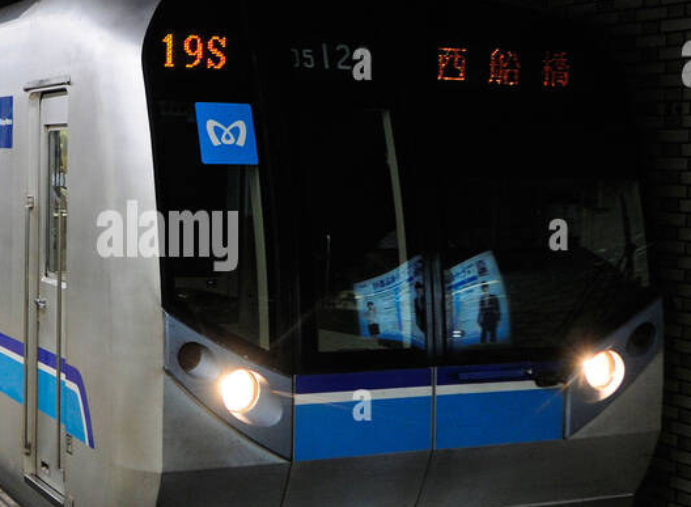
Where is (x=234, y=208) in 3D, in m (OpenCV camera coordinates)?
(-0.37, -0.15, 4.18)

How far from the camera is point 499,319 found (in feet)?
15.3

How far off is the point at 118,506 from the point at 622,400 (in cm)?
198

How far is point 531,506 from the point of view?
191 inches

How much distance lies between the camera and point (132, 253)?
4.10 m

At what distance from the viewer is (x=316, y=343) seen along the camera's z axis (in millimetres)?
4231

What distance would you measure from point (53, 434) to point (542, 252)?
2058 millimetres

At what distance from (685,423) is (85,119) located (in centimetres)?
287

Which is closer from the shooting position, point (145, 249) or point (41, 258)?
point (145, 249)

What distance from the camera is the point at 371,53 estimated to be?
4.52 m

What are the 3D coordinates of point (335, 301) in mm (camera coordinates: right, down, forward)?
(-38, 167, 4297)

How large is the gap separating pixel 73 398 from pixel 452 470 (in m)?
1.41

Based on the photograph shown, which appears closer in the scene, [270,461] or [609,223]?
[270,461]

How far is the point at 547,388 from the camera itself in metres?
4.72

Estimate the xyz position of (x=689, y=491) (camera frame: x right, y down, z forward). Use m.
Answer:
(1.42, 1.01, 5.48)

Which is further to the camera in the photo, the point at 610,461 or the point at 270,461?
the point at 610,461

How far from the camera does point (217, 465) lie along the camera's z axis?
4.08m

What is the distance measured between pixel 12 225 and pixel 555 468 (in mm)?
2513

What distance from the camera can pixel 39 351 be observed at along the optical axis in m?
5.15

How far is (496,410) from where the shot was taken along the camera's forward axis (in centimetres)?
461

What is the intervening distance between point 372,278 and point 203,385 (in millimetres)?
727
